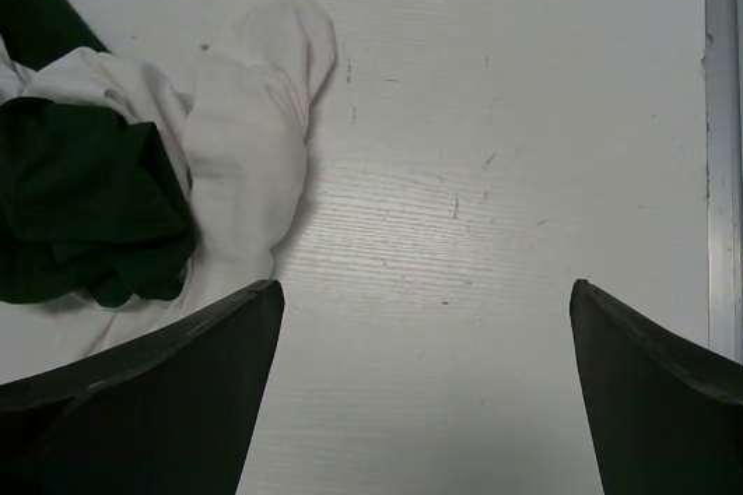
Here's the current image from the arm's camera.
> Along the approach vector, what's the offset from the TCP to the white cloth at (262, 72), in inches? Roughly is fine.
10 inches
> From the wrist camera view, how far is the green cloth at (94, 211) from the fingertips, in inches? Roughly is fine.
11 inches
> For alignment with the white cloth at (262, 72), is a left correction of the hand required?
yes
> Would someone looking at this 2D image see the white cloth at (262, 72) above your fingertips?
yes
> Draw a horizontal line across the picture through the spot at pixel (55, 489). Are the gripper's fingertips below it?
no
